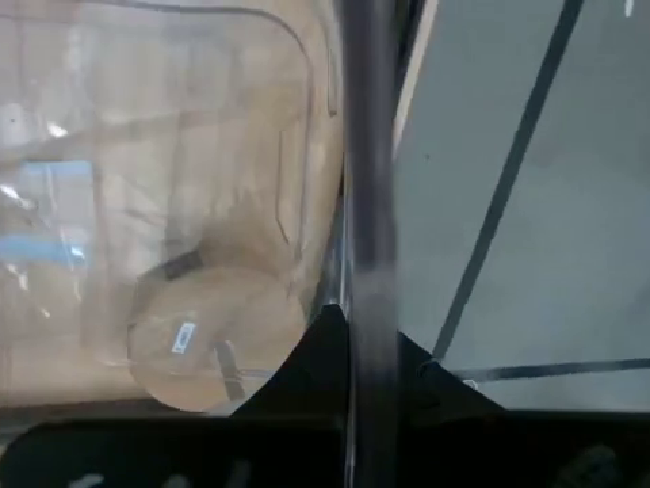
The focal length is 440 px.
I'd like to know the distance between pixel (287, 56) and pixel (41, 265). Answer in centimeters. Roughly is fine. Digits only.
23

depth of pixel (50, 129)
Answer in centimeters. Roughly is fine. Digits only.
27

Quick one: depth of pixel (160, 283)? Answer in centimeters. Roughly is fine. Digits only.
34

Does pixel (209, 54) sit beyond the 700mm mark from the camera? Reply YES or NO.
NO

